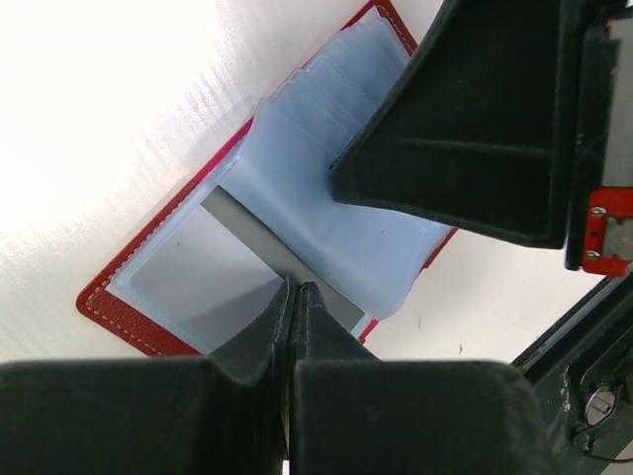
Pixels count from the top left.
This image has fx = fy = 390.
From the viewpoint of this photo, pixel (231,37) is 132 millimeters away.
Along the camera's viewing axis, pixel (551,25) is 80 millimeters out.
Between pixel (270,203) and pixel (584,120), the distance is 95 millimeters.
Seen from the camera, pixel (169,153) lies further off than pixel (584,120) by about 62 millimeters.
